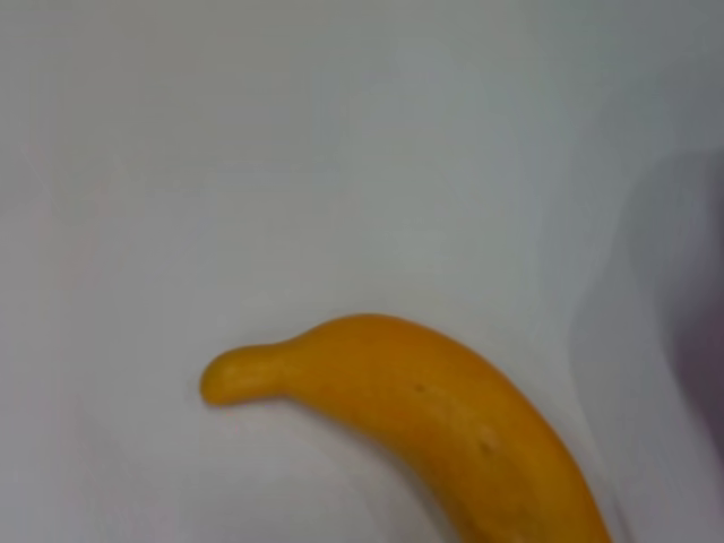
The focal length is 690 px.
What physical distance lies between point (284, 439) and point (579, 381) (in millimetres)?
104

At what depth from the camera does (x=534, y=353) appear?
0.800 ft

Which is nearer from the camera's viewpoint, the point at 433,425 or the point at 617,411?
the point at 433,425

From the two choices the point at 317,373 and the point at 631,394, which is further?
the point at 631,394

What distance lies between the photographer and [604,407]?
9.39 inches

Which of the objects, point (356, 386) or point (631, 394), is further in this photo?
point (631, 394)

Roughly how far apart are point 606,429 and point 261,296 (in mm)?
127

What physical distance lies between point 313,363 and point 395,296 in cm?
4.5

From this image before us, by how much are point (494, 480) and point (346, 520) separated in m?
0.051

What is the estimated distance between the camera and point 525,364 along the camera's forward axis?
242 mm

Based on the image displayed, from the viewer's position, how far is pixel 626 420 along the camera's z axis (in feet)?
0.780

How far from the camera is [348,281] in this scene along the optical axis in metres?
0.250

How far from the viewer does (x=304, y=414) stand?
0.765 feet

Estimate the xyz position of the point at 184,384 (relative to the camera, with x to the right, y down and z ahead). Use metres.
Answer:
(-0.057, 0.037, 0.234)

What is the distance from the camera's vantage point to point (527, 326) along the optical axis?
0.247 metres

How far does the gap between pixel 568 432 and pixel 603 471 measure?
0.016m

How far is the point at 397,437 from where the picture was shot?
8.40 inches

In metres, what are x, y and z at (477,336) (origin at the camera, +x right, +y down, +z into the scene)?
(0.044, 0.022, 0.245)

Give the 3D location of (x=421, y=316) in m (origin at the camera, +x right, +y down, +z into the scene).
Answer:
(0.024, 0.015, 0.247)

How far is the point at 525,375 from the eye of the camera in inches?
9.49
